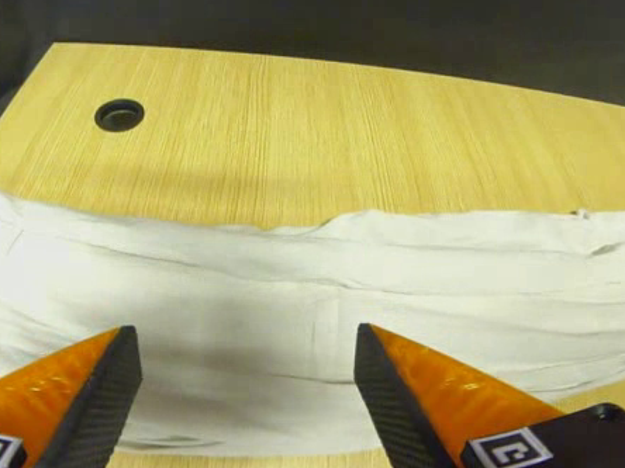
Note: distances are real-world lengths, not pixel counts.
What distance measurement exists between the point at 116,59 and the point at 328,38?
287mm

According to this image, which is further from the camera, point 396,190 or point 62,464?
point 396,190

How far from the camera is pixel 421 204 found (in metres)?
0.457

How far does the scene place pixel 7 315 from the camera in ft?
0.978

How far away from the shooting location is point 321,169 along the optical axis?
463mm

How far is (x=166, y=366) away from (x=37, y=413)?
0.238 meters

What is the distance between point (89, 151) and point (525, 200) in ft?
1.610

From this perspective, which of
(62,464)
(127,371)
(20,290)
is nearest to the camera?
(62,464)

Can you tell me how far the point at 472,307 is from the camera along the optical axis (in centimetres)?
38.2

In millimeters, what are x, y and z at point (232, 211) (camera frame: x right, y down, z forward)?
(-74, -23, 413)

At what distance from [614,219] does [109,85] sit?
65.7 centimetres

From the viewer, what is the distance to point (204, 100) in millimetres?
496

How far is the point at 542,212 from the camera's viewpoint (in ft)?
1.567

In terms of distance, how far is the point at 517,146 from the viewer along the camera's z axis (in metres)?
0.541

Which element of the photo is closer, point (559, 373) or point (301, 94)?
point (559, 373)

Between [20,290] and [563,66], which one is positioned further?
[563,66]

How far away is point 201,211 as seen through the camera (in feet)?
1.335

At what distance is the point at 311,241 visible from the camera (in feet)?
1.244

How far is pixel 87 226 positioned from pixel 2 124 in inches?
8.73

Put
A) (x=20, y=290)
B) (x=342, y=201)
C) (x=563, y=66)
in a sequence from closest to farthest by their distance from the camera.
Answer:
(x=20, y=290) < (x=342, y=201) < (x=563, y=66)

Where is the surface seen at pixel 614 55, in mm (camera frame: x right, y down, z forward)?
(498, -283, 548)

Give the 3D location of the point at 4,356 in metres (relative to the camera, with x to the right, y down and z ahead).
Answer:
(-0.227, 0.121, 0.278)

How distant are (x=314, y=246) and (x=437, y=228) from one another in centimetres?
12.9
